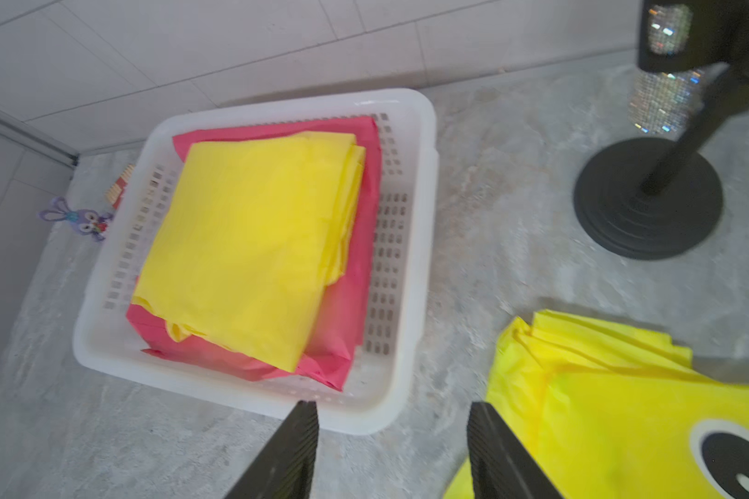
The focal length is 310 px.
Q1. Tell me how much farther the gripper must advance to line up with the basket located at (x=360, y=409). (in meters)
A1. 0.081 m.

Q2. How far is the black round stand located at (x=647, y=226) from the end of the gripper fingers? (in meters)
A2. 0.298 m.

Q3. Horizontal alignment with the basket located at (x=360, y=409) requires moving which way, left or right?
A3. Left.

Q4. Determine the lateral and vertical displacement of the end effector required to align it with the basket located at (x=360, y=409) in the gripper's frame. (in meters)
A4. Left by 0.025 m, then down by 0.113 m.

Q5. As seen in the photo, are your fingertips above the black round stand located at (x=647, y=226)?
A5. No.

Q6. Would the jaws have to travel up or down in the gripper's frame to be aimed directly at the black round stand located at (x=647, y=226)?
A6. Down.

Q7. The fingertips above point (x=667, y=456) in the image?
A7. Yes.

